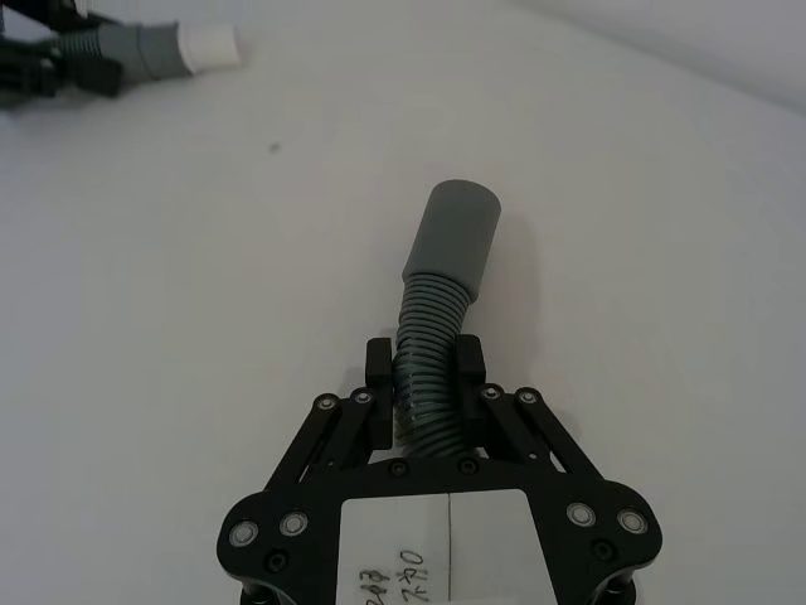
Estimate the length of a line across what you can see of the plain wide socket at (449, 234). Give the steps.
True size: about 2.8 cm
Endpoints: (419, 225), (490, 248)
Size in the image = sqrt((490 - 419)^2 + (248 - 225)^2) = 75 px
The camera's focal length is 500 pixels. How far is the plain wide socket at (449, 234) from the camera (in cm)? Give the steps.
Depth = focal length * true size / size in the image = 500 * 2.8 / 75 = 18.7 cm
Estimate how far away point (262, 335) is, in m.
0.184
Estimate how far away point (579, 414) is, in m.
0.162
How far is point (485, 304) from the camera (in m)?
0.182
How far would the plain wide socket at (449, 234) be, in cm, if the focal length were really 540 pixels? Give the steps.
Depth = focal length * true size / size in the image = 540 * 2.8 / 75 = 20.2 cm
